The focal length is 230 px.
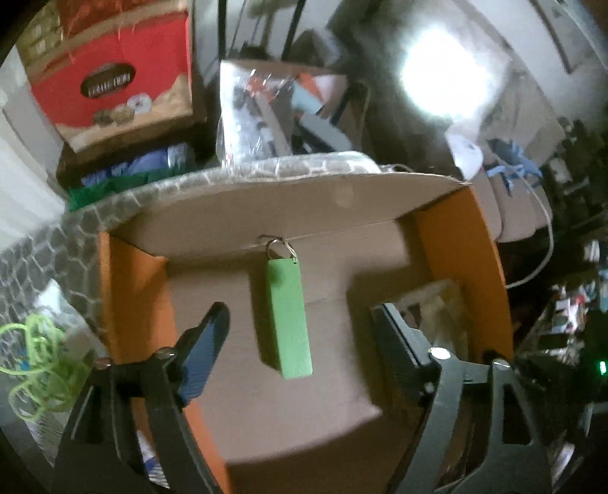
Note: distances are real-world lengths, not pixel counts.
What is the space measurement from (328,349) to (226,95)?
0.487 meters

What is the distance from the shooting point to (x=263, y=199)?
140mm

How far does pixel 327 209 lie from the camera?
18.0 centimetres

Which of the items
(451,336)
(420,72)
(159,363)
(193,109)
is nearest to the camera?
(159,363)

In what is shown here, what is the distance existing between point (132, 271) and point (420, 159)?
1.621 feet

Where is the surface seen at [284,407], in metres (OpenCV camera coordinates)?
(-0.016, 0.144, 0.173)

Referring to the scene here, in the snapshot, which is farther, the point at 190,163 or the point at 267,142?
the point at 190,163

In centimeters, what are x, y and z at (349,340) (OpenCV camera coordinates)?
(4.5, 9.0, 20.5)

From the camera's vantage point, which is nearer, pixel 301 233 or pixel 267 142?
pixel 301 233

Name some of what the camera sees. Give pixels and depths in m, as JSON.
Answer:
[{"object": "open cardboard box", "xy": [266, 213], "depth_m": 0.158}, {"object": "green key tag", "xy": [290, 317], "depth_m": 0.173}]

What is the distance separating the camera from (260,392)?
6.80 inches

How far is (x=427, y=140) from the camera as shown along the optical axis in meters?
0.385

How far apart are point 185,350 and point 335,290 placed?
161mm

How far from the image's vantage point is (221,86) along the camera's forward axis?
39.3cm

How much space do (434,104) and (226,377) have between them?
52.6cm

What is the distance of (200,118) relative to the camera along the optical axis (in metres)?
0.435

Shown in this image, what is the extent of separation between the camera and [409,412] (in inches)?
7.46

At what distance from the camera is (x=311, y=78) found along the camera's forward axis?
50.0 centimetres
